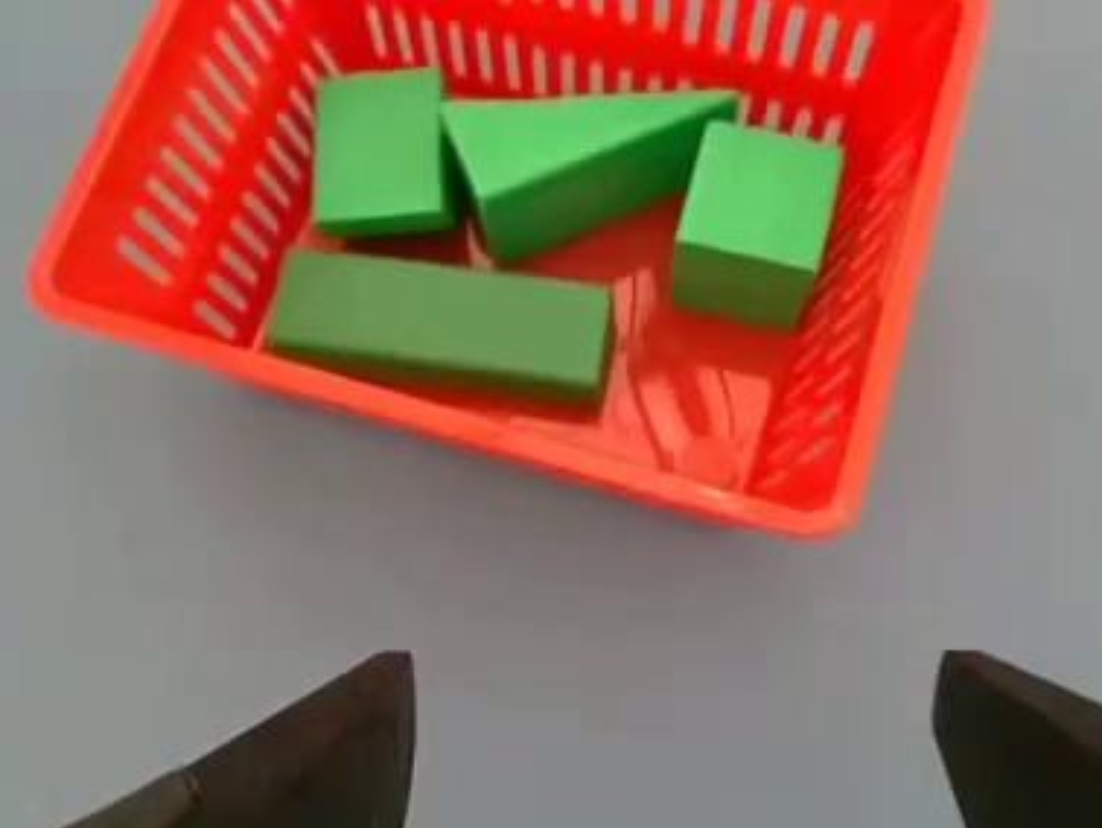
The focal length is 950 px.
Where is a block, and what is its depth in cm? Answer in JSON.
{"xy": [569, 158], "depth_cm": 19.5}
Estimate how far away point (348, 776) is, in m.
0.08
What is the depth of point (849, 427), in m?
0.16
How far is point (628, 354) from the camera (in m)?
0.22
